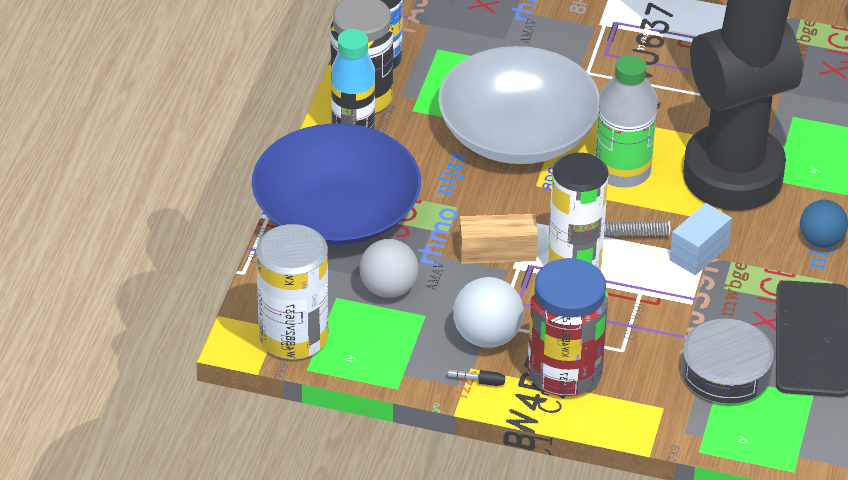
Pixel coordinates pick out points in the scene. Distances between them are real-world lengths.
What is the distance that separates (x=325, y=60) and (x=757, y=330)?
5.622 feet

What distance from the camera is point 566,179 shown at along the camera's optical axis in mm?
3001

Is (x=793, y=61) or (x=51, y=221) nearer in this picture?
(x=793, y=61)

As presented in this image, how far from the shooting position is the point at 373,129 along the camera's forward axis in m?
3.18

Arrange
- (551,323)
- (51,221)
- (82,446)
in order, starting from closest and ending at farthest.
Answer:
(551,323) → (82,446) → (51,221)

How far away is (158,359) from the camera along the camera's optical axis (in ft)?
13.75

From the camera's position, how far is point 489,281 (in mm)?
2999

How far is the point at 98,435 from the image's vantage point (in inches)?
161.18

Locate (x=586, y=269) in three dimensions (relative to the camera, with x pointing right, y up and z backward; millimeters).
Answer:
(149, -27, -2932)

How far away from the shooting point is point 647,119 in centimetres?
313.2

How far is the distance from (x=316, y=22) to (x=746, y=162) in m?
1.62

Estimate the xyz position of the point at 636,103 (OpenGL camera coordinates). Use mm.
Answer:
(208, 134, -3118)

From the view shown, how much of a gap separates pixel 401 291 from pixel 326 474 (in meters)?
1.04

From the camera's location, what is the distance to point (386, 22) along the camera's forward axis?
318.8 cm

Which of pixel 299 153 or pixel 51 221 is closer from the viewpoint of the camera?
pixel 299 153

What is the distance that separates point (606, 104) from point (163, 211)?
1374 millimetres

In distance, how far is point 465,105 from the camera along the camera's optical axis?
10.667 ft
